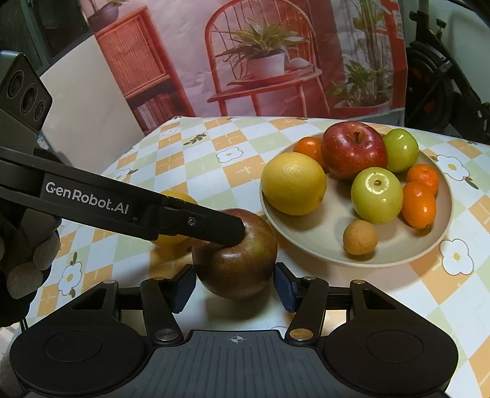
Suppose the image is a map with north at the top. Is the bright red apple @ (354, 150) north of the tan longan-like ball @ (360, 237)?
yes
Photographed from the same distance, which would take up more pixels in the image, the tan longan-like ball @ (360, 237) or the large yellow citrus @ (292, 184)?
the large yellow citrus
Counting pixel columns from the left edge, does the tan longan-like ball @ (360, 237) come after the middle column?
yes
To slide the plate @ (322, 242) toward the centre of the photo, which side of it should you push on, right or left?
right
